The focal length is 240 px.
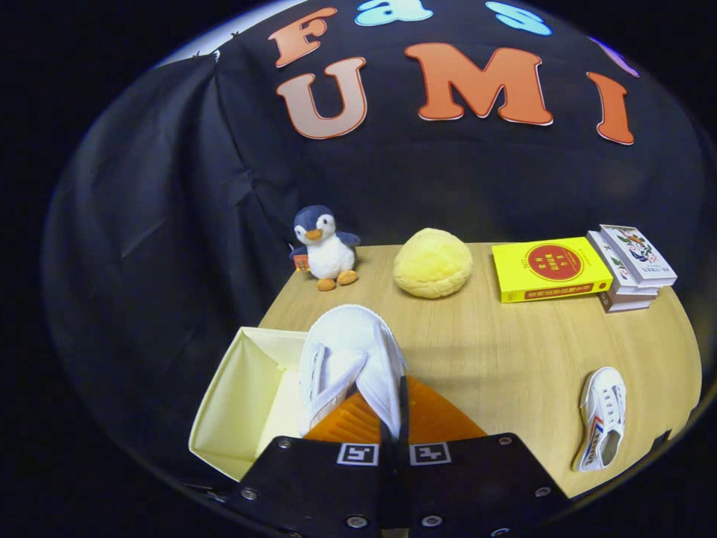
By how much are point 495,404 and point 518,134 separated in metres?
0.701

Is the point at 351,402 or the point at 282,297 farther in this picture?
the point at 282,297

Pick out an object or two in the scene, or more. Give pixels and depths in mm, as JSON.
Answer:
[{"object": "toy penguin", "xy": [325, 246], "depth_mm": 589}, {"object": "yellow book", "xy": [550, 269], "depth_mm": 394}, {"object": "counter", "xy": [506, 351], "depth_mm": 340}, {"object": "storage box", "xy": [237, 407], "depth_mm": 304}]

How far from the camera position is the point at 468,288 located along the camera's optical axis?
1.566ft

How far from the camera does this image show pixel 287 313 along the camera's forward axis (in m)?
0.592

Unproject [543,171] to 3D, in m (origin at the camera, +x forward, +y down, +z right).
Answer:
(0.471, -0.315, 0.481)

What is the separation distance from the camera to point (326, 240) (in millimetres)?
583

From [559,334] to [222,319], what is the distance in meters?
1.040

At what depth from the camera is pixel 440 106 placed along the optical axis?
0.483 meters

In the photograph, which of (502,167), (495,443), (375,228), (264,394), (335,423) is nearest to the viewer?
(495,443)

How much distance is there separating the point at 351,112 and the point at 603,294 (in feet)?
2.783

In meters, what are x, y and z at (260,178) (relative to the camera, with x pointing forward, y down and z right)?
(0.820, -0.390, -0.382)

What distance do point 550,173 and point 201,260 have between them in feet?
3.800

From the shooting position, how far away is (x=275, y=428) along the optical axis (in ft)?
1.070

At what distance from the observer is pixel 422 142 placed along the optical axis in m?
0.577

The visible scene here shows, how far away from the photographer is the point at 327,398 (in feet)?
0.375

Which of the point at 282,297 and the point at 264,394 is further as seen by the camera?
the point at 282,297

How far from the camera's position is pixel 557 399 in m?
0.230
